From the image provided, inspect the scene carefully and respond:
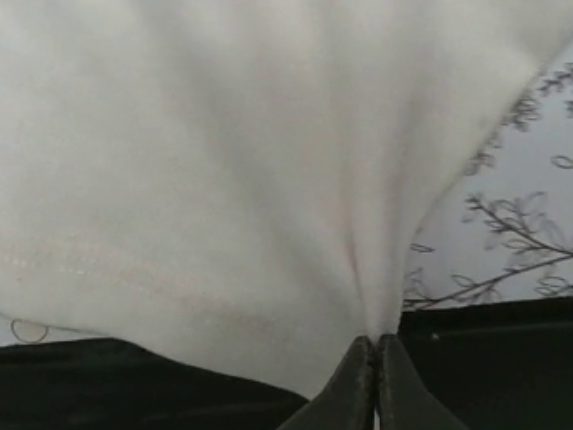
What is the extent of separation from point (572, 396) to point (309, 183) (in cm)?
8.6

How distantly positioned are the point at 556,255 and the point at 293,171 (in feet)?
0.208

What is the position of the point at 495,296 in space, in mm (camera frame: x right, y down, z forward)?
(50, 19, 157)

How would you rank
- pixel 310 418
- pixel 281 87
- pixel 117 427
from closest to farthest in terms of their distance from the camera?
pixel 310 418
pixel 281 87
pixel 117 427

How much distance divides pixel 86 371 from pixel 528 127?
0.398ft

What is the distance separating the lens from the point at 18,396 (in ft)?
0.591

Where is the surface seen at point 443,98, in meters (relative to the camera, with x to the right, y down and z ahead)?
(0.033, -0.025, 0.143)

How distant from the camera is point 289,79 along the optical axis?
0.478 ft

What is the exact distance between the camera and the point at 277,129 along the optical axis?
0.149 m

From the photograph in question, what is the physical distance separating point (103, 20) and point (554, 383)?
0.436 ft

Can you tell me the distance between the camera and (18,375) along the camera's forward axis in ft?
0.585

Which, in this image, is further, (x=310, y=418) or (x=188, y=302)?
(x=188, y=302)

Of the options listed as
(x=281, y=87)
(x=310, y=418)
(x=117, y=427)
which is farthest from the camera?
(x=117, y=427)

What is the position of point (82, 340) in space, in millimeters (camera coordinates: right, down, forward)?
(-49, 31, 173)

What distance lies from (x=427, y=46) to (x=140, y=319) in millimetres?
90

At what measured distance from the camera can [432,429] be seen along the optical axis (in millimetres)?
90

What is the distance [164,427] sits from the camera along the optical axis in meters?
0.178

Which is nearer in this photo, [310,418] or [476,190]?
[310,418]

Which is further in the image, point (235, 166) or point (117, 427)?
point (117, 427)

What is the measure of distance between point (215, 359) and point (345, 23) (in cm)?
8.3

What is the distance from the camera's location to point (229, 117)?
0.491 feet

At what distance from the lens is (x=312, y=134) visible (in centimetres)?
14.8

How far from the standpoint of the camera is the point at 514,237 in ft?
0.500
